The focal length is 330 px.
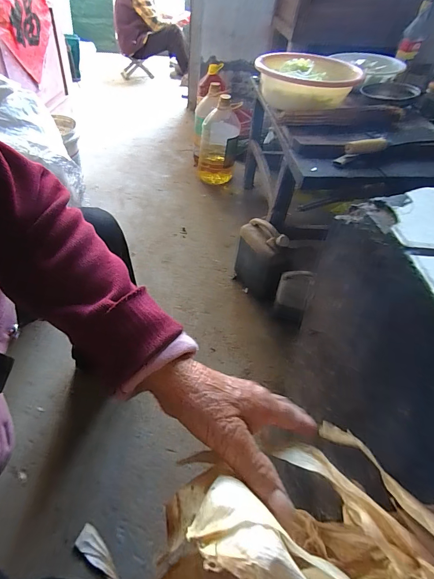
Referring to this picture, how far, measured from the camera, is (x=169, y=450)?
0.738m

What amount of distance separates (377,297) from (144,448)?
607 millimetres

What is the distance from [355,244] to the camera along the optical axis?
12.75 inches

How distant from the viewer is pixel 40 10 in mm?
1398

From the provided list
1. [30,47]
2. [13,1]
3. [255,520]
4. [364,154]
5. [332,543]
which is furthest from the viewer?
[30,47]

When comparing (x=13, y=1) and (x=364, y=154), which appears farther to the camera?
(x=13, y=1)

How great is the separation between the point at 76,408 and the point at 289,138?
0.833 m

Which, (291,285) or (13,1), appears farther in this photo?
(13,1)

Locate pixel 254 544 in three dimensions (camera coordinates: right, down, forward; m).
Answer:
(0.015, 0.126, 0.200)

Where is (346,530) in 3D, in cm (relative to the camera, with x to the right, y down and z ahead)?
(8.4, 16.0, 27.9)

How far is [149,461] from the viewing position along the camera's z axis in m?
0.720

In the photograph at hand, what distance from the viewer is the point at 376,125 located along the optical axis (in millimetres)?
833

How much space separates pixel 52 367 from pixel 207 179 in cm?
102.9

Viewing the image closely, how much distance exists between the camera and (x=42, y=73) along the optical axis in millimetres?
1520

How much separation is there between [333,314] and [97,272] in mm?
249

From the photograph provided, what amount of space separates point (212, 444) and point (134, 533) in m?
0.533

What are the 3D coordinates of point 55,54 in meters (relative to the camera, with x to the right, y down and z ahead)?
(-1.017, -1.487, 1.702)

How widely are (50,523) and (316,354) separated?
56.6cm

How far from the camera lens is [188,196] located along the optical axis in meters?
1.364

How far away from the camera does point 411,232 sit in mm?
276

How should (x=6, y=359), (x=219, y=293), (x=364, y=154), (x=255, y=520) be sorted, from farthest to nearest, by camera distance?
(x=219, y=293), (x=364, y=154), (x=6, y=359), (x=255, y=520)

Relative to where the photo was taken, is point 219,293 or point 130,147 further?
point 130,147

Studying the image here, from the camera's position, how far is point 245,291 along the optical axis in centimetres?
104.6
